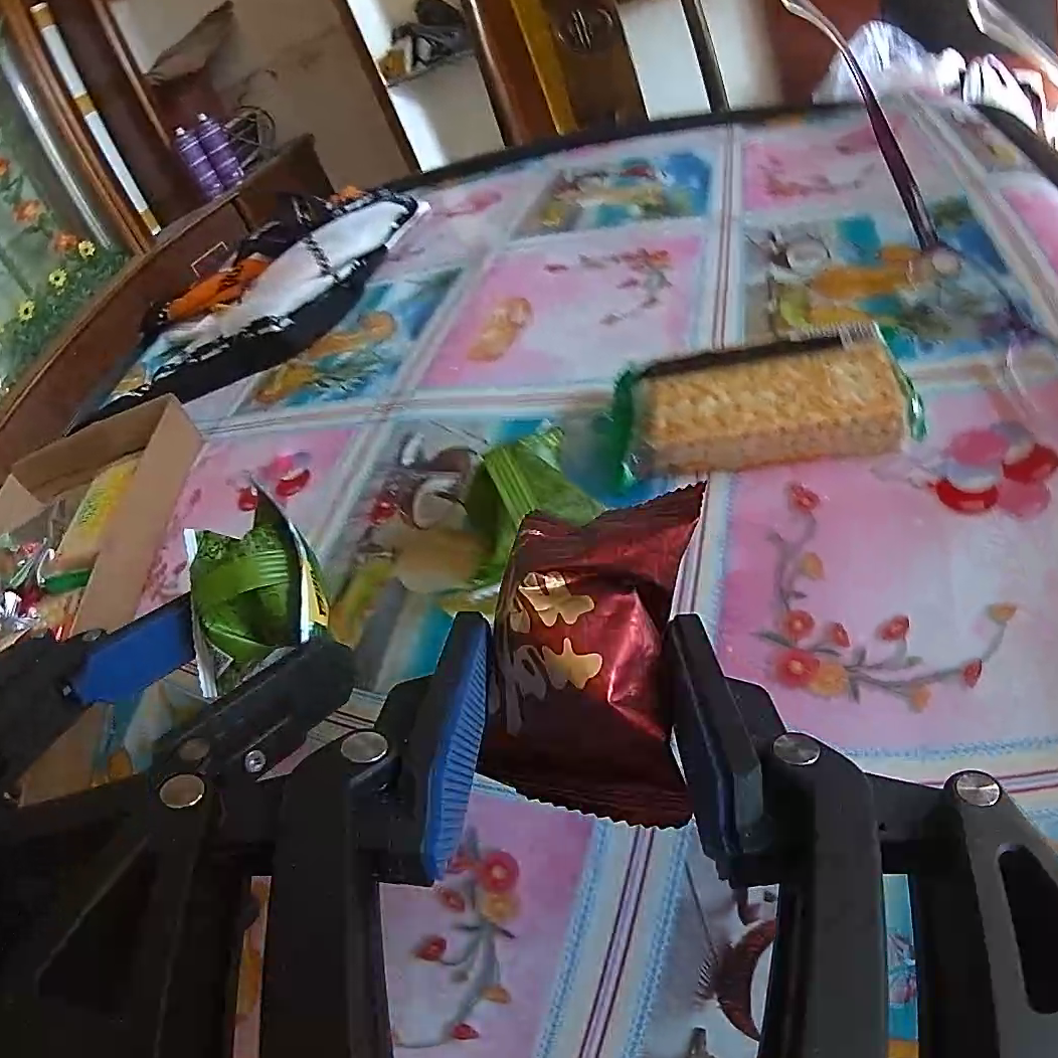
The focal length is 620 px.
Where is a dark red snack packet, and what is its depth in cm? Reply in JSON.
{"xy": [593, 638], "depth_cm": 10.6}
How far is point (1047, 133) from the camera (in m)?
0.918
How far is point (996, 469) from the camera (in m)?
0.163
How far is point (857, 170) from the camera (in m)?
0.319
